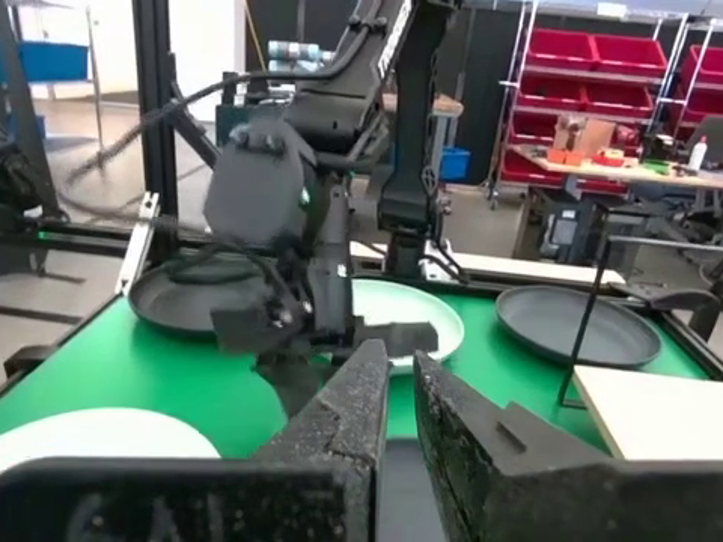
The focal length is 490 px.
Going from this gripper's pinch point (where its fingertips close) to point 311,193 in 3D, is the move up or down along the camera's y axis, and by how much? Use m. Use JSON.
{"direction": "up", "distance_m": 0.067}

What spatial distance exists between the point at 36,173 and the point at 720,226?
3.73m

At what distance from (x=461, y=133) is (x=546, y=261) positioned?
4.574 feet

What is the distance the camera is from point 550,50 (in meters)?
3.40

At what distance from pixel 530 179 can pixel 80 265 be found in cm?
277.9

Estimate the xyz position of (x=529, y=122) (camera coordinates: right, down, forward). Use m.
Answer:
(1.198, -1.061, 3.517)

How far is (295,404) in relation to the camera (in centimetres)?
36.8

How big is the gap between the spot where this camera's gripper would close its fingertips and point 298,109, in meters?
0.28

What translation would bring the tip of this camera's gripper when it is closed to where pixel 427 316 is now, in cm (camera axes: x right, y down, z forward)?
(7.2, 3.7, 48.7)

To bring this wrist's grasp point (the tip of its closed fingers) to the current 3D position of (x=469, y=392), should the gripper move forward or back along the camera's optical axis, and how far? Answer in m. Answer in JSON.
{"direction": "back", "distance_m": 0.031}

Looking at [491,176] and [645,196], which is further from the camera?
[491,176]

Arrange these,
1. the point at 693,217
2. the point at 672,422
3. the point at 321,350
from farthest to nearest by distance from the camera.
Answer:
1. the point at 693,217
2. the point at 672,422
3. the point at 321,350

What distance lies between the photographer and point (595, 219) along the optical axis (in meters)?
2.59

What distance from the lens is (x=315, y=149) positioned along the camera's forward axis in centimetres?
33.3

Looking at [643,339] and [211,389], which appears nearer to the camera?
[211,389]

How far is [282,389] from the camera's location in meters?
0.37

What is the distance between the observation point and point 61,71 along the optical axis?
3.49m

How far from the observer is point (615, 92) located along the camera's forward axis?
346.8cm

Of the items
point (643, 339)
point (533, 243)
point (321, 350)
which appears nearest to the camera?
point (321, 350)

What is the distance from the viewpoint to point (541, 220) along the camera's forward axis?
2810mm

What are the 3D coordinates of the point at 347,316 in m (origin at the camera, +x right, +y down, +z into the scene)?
(-0.010, 0.032, 0.337)

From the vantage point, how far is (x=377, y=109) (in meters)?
0.36

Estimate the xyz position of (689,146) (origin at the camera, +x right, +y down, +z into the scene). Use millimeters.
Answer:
(1963, -745, 2965)

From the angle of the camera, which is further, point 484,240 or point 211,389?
point 484,240

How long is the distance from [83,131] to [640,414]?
444.5 centimetres

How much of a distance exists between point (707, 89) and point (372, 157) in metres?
4.08

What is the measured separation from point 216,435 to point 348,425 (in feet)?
1.16
